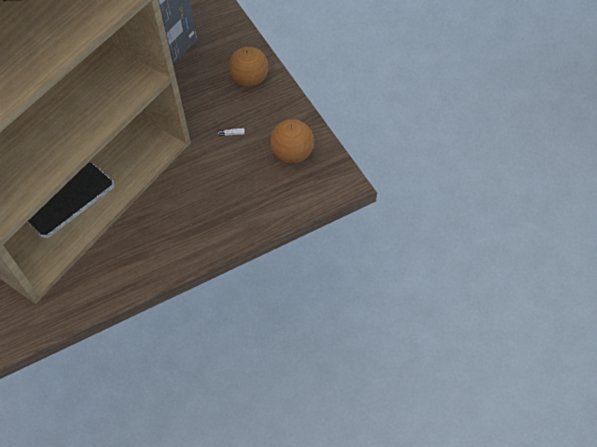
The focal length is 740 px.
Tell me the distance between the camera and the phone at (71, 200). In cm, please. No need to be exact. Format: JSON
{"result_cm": 119}
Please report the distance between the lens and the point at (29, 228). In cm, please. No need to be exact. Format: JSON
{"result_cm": 117}
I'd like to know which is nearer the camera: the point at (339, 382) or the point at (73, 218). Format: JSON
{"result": "point at (73, 218)"}
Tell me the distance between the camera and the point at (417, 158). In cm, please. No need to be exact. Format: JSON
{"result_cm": 240}
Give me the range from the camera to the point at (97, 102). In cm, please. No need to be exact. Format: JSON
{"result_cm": 110}
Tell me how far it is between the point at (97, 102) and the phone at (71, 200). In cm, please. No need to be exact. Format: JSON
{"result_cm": 18}
